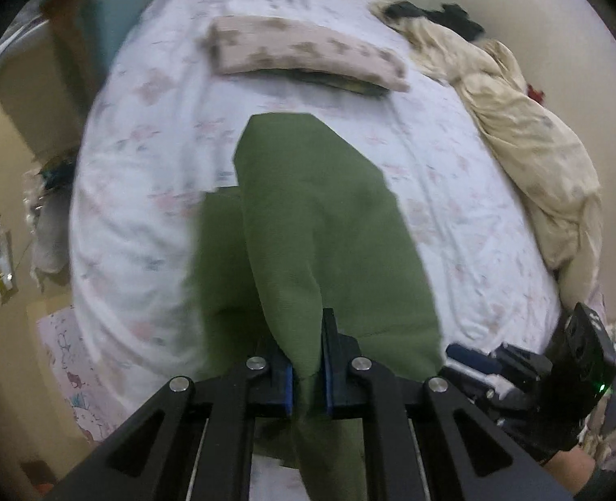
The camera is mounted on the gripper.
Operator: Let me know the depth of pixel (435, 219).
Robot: approx. 36.8 cm
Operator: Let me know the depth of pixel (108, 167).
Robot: approx. 19.5 cm
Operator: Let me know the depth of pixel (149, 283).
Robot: approx. 18.8 cm
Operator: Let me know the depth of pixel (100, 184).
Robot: approx. 18.7 cm
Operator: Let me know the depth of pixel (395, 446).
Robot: approx. 4.2 cm
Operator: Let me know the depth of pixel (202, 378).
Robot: approx. 18.0 cm
